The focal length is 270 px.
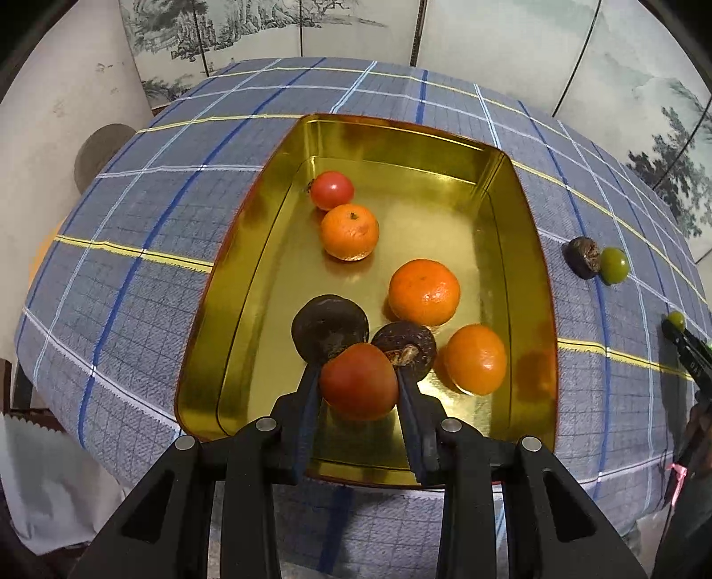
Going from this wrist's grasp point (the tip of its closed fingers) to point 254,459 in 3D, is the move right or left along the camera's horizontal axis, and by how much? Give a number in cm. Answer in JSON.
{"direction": "left", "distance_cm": 2.7}

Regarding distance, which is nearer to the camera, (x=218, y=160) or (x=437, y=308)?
(x=437, y=308)

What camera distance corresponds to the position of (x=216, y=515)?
107 mm

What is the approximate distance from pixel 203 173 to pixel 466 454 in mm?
296

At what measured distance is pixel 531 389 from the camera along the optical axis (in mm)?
125

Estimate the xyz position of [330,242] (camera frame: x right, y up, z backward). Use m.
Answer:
(-0.016, 0.036, -0.163)

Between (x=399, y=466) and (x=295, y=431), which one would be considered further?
(x=399, y=466)

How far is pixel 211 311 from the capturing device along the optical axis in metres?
0.120

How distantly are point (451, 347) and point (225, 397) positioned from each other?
5.12 inches

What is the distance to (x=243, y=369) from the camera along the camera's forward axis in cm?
14.6

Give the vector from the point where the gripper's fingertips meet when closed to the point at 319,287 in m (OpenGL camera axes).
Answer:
(-0.023, 0.043, -0.041)

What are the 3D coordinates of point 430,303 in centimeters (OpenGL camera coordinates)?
(3.9, -0.1, -13.9)

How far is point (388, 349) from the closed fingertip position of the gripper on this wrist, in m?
0.019

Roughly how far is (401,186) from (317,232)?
0.279ft

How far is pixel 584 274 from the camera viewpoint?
18.5 centimetres

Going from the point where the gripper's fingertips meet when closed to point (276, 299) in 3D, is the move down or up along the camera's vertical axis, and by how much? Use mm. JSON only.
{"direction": "up", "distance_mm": 36}

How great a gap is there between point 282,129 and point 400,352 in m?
0.268

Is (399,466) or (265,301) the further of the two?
(265,301)

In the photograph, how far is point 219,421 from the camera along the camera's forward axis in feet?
0.429

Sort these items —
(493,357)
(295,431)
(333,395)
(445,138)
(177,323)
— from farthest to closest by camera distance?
(445,138) > (177,323) > (493,357) > (333,395) > (295,431)

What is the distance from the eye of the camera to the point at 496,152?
182 mm

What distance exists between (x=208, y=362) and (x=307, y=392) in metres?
0.063

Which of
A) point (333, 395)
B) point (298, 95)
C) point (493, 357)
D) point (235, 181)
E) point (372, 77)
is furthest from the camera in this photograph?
point (372, 77)

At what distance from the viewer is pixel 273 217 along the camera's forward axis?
185 millimetres

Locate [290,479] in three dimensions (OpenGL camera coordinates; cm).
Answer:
(-1.9, -4.9, -6.3)

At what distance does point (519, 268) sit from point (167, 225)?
0.922ft

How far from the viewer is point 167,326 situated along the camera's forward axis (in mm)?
155
